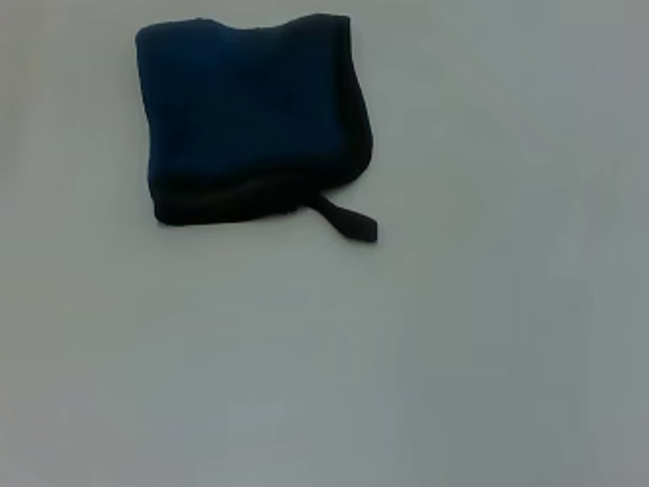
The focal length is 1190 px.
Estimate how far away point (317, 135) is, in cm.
56.6
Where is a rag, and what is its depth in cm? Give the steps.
Location: (251, 114)
Endpoints: (149, 139), (369, 126)
Size in pixels = sqrt((369 - 149)^2 + (139 - 126)^2) = 220 px
Physical size: about 10.6 cm
Depth = focal length * physical size / size in pixels = 1190 * 10.6 / 220 = 57.3 cm
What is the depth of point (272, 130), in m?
0.570
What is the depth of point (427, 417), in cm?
49.7
